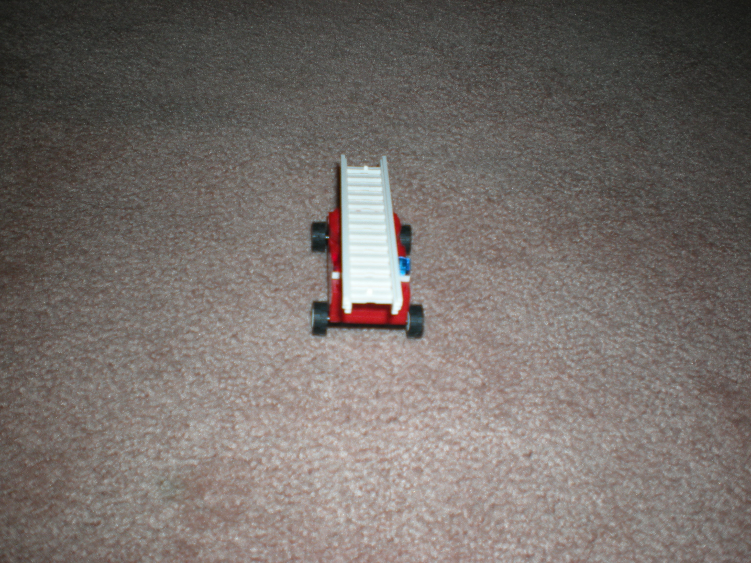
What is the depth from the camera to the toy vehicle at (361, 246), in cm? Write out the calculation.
Edges: (382, 157), (381, 326)
True span across the line of sight ≈ 7.4 cm
Apparent span = sqrt((382 - 381)^2 + (326 - 157)^2) = 169 px
Focal length ≈ 820 px
Depth = focal length * true span / apparent span = 820 * 7.4 / 169 = 35.9 cm
